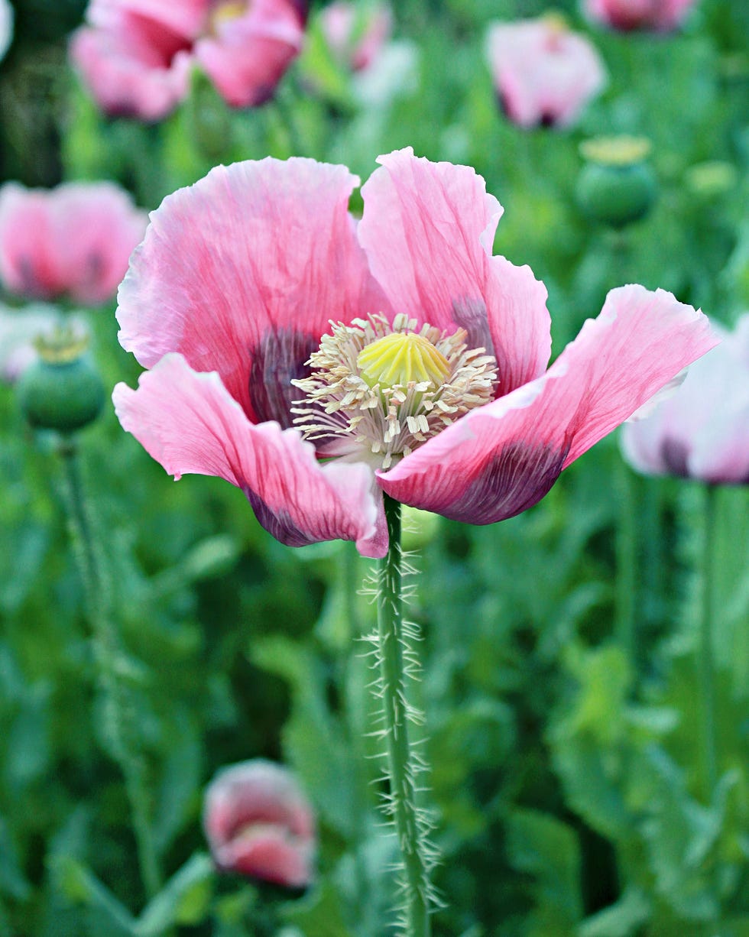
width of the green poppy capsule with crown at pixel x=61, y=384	2cm
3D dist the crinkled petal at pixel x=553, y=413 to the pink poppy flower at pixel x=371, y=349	4cm
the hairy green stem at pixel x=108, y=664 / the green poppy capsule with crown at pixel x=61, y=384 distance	7cm
